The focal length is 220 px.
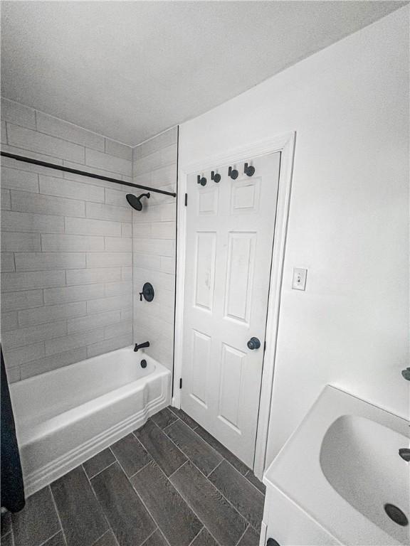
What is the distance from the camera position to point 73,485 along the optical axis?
135 cm

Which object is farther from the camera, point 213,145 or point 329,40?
point 213,145

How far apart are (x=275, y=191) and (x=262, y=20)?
70 cm

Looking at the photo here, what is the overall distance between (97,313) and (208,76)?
2.07 meters

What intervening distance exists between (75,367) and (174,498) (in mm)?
1331

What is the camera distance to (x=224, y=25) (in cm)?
93

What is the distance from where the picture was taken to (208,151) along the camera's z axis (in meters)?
1.54

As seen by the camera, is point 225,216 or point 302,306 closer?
point 302,306

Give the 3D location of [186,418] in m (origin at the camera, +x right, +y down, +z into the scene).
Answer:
(-0.16, 1.28, 1.90)

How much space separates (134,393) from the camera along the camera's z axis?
5.77ft

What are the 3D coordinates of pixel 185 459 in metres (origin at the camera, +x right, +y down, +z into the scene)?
(-0.14, 1.32, 1.54)

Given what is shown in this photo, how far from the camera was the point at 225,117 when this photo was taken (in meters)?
1.44

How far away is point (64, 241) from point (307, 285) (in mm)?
1903

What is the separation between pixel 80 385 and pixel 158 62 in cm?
254

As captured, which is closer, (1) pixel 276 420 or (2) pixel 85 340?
(1) pixel 276 420

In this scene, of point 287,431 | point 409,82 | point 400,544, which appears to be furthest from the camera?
point 287,431

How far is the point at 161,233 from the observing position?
1.98 meters

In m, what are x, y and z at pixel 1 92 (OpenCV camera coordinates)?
(-1.34, -1.20, 1.44)

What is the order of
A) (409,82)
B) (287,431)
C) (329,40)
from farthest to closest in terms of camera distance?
(287,431) > (329,40) > (409,82)

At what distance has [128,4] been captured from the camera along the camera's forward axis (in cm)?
86

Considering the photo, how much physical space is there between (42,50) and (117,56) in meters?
0.37

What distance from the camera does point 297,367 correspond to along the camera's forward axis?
3.99ft

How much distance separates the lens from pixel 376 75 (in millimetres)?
895
